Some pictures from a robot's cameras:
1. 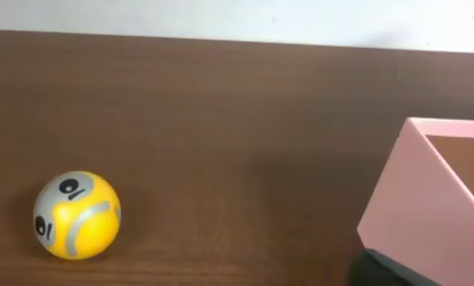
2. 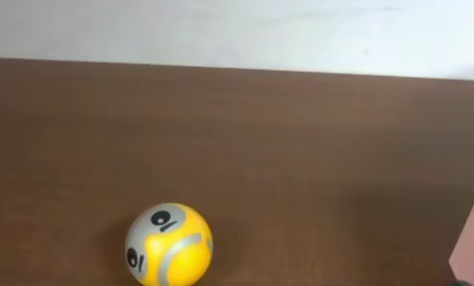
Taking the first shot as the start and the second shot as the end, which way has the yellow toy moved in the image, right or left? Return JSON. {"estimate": "right"}
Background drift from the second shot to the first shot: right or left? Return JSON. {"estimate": "left"}
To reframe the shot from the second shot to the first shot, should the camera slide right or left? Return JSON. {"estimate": "right"}
